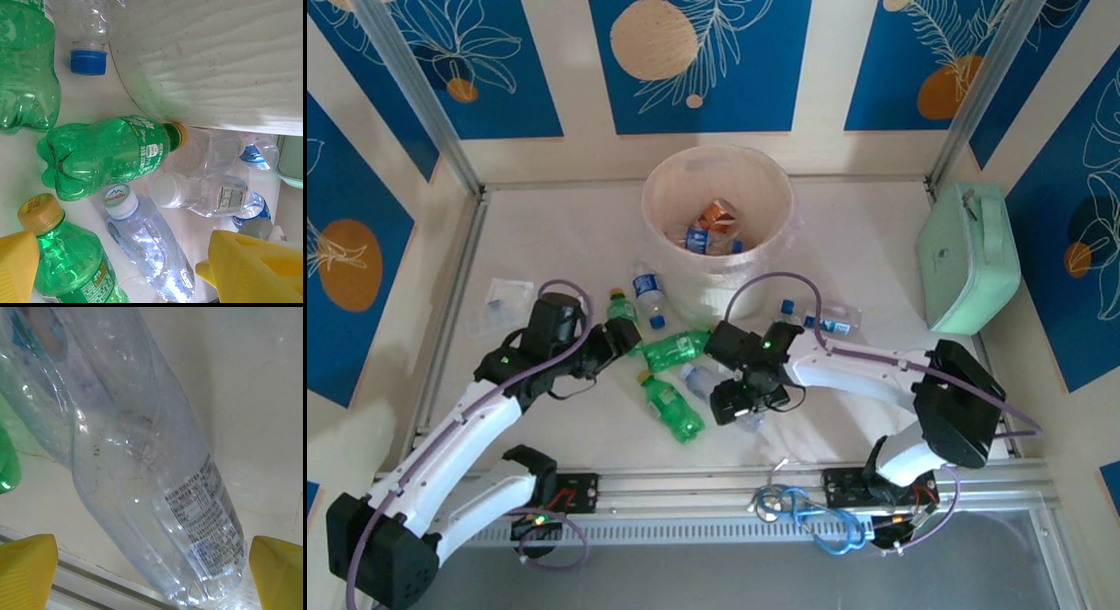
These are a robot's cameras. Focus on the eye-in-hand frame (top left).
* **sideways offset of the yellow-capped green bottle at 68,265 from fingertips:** Left by 3.9 cm
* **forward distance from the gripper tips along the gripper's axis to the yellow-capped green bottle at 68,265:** 5.8 cm
